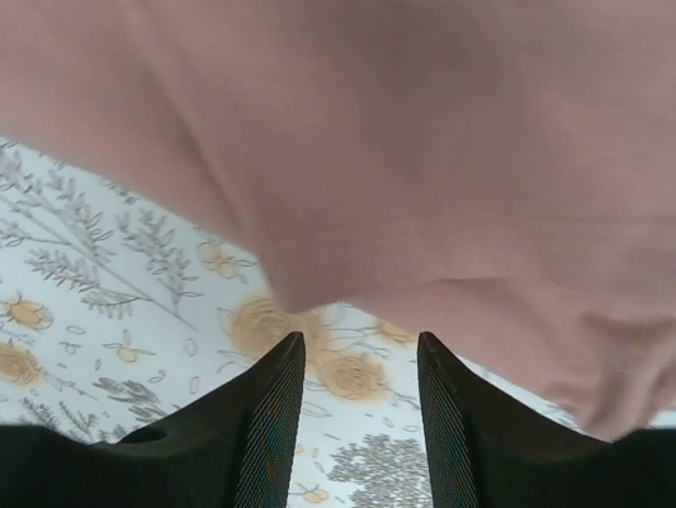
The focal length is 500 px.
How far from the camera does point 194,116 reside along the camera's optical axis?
0.481 feet

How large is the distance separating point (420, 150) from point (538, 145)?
0.119 ft

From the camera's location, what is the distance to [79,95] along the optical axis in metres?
0.161

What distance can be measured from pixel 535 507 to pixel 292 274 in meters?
0.117

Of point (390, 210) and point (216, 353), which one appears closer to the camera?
point (390, 210)

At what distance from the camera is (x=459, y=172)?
0.160 m

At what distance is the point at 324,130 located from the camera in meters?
0.154

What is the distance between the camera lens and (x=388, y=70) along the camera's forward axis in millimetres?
145

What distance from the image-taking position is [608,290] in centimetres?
16.5

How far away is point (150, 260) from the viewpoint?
0.213m

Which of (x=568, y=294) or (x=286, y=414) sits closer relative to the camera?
(x=286, y=414)

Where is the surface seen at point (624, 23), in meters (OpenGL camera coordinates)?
(0.077, 0.062, -0.131)

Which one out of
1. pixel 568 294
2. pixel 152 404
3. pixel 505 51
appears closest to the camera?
pixel 505 51

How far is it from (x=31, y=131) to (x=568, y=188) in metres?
0.175

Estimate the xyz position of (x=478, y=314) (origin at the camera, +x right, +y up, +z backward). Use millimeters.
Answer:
(54, -23, -188)

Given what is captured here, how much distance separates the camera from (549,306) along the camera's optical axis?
190mm

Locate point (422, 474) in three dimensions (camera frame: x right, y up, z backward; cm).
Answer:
(4.6, -12.0, -26.4)

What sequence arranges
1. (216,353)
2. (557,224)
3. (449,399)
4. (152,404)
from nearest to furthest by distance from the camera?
(449,399), (557,224), (216,353), (152,404)

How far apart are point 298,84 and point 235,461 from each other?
4.33 inches

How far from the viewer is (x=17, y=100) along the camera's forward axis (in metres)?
0.163

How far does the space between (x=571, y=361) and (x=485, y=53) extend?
12.8cm

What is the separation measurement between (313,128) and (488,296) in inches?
3.51
